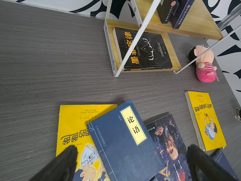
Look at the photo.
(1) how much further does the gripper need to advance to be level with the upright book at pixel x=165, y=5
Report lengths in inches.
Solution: 7 in
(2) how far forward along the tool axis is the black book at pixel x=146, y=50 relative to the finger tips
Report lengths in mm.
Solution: 366 mm
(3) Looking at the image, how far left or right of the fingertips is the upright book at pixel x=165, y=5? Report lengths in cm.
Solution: Right 7 cm
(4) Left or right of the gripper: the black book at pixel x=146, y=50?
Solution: Right
